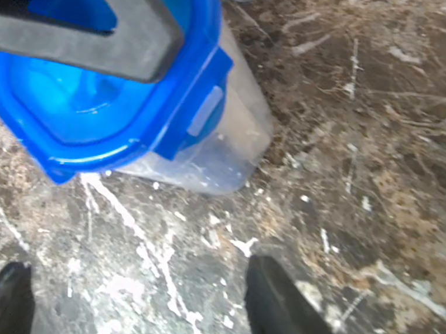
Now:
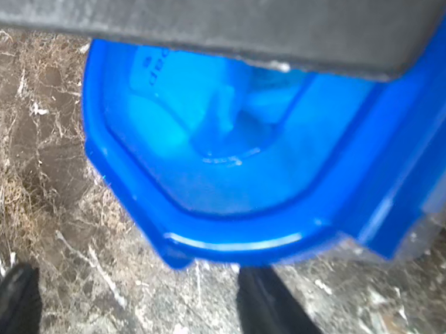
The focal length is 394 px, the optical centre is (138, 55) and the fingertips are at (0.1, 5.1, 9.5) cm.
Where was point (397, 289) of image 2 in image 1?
[227, 212]
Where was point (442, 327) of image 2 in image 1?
[251, 234]
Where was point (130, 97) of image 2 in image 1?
[30, 73]
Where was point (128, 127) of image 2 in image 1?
[28, 93]
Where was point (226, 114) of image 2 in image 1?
[92, 84]
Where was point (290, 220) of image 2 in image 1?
[119, 141]
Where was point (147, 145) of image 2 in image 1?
[40, 105]
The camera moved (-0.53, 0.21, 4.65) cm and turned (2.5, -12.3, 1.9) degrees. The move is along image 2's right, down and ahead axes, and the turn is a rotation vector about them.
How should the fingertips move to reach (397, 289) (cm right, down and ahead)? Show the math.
Match in image 1: (227, 212)
Lens distortion: small
With the camera's turn undone = (227, 212) rotated by (-2.5, 12.3, -1.9) degrees = (331, 241)
Parallax in x = 331 - 397 = -66 px
Pixels from centre = 331 - 138 = 193 px
Depth = (focal length · move right - pixels from centre · move ahead) / parallax = (394 · (-0.53) - 193 · 4.65) / (-66) = (-208.82 - 897.45) / (-66) = -1106.27 / (-66) = 16.8 cm
Right of the camera ≈ 11.1 cm
Down from the camera ≈ 9.3 cm
Offset = (right, down, depth) - fingertips = (11.1, 9.3, 16.8) - (0.1, 5.1, 9.5) = (11.0, 4.2, 7.3) cm
If I closed now, would that point be between the fingertips? no
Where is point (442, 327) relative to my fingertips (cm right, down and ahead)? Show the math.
Match in image 1: (251, 234)
Lens distortion: small
With the camera's turn undone = (251, 234) rotated by (-2.5, 12.3, -1.9) degrees = (361, 268)
Parallax in x = 361 - 442 = -81 px
Pixels from centre = 361 - 138 = 223 px
Depth = (focal length · move right - pixels from centre · move ahead) / parallax = (394 · (-0.53) - 223 · 4.65) / (-81) = (-208.82 - 1036.95) / (-81) = -1245.77 / (-81) = 15.4 cm
Right of the camera ≈ 12.0 cm
Down from the camera ≈ 9.9 cm
Offset = (right, down, depth) - fingertips = (12.0, 9.9, 15.4) - (0.1, 5.1, 9.5) = (11.9, 4.8, 5.9) cm
If I closed now, would that point be between the fingertips? no
